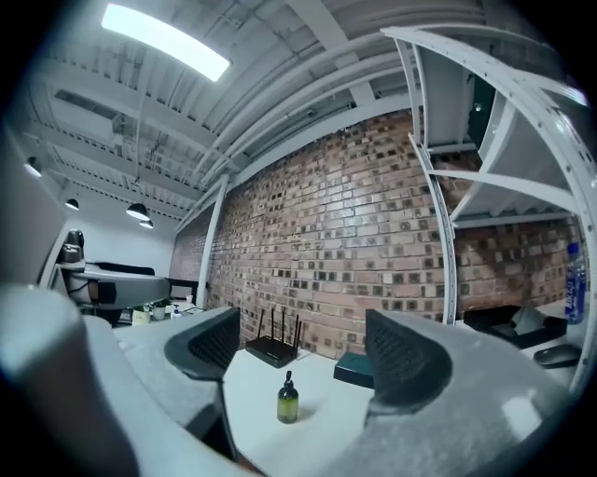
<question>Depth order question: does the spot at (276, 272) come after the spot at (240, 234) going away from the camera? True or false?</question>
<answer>false</answer>
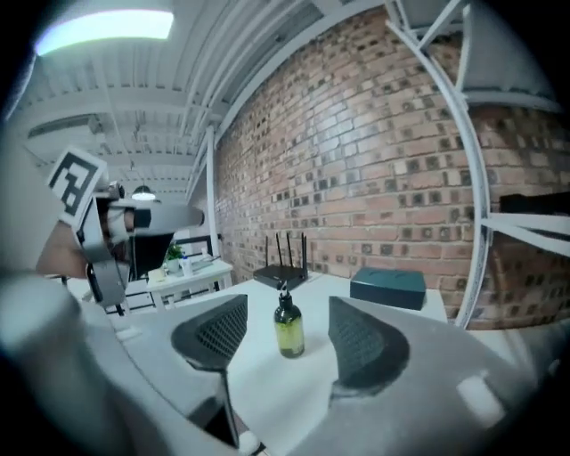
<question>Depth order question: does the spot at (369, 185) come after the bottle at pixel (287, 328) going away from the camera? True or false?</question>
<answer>true</answer>
